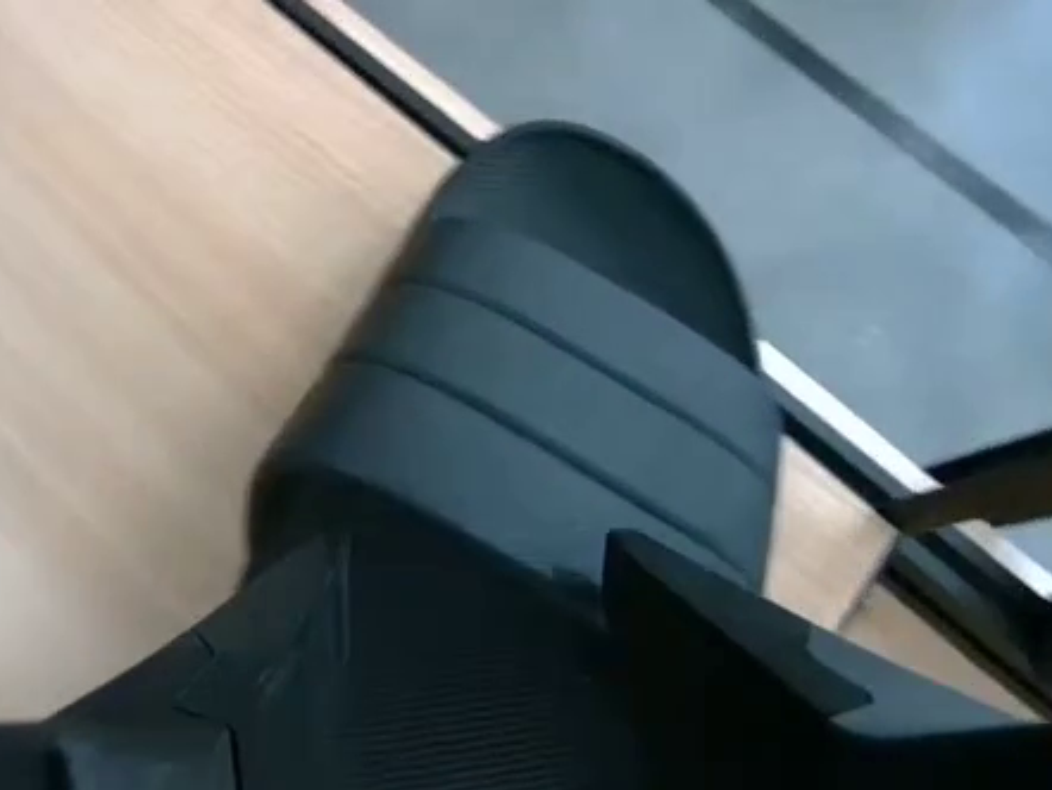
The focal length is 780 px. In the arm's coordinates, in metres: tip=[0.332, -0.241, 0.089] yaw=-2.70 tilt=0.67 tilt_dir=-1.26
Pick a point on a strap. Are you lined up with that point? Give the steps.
Strap: pixel (524, 441)
Spot straight below the gripper: (458, 583)
Error right in the picture ≈ 0.012 m
Error up in the picture ≈ 0.026 m
Picture right, in the arm's axes = (cos(yaw), sin(yaw)) = (cos(-2.70), sin(-2.70)) = (-0.904, -0.427)
Picture up, in the arm's axes = (-sin(yaw), cos(yaw)) = (0.427, -0.904)
Move = error right × picture right + error up × picture up = 0.012 × (-0.904, -0.427) + 0.026 × (0.427, -0.904) = (0.000, -0.029) m
Target = tip + move = (0.332, -0.241) + (0.000, -0.029) = (0.332, -0.270) m
Length of the move = √(0.000² + (-0.029)²) = 0.029 m
Lined up (within 0.02 m)? 0.029 ≥ 0.02, so no
